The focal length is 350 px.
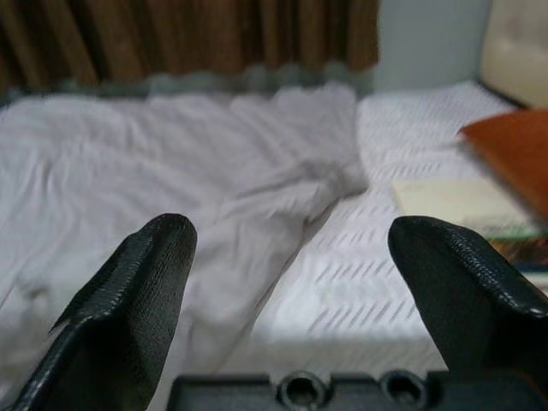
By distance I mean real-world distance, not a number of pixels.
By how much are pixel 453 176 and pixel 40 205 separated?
841mm

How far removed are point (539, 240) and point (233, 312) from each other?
1.491 feet

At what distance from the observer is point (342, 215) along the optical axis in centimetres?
61.1

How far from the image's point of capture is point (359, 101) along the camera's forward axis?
1.12 m

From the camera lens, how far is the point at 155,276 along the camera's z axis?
0.235 feet

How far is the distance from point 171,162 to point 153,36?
0.57 meters

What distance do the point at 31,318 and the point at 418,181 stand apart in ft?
2.15

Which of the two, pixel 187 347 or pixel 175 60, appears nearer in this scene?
pixel 187 347

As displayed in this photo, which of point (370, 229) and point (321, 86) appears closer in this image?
point (370, 229)

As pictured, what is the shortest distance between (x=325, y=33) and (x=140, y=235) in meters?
1.11

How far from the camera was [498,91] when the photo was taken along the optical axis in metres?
1.01

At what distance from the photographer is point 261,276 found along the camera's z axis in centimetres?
45.8

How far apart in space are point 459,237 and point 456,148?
0.81 meters

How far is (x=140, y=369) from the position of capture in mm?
68

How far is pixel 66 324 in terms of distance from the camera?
57mm

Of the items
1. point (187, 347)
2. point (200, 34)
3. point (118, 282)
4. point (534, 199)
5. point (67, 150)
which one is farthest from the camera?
point (200, 34)

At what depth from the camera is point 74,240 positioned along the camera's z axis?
0.60m

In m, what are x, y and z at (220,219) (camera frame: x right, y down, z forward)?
(-0.080, 0.025, 0.528)

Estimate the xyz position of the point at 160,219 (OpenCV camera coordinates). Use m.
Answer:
(-0.030, 0.004, 0.093)

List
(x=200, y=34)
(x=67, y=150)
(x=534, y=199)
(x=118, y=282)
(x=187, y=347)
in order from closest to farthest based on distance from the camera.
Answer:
1. (x=118, y=282)
2. (x=187, y=347)
3. (x=534, y=199)
4. (x=67, y=150)
5. (x=200, y=34)

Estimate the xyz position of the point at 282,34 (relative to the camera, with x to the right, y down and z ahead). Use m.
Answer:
(0.030, -0.518, 1.059)

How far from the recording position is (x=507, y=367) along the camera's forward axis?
6.2cm

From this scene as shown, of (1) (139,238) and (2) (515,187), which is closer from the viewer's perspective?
(1) (139,238)
